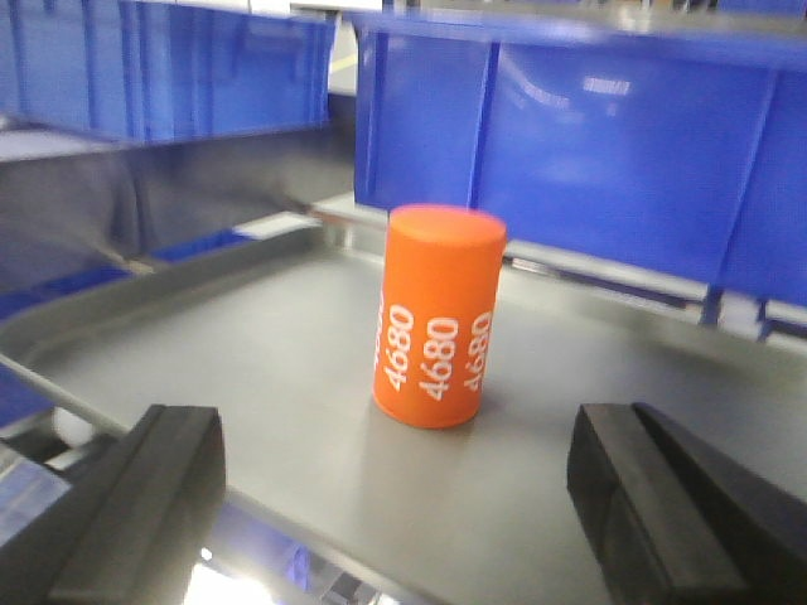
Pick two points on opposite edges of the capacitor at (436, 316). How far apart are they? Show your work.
Actual size ~ 4.6 cm
Endpoints: (380, 307), (491, 326)
Size in pixels = sqrt((491 - 380)**2 + (326 - 307)**2) = 113 px
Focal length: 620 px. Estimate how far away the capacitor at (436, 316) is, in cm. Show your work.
Depth = focal length * actual size / size in pixels = 620 * 4.6 / 113 = 25.2 cm
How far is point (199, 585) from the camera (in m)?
0.165
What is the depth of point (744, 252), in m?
0.453
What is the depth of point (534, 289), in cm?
40.4
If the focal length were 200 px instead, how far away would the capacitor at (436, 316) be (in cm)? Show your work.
Depth = focal length * actual size / size in pixels = 200 * 4.6 / 113 = 8.1 cm
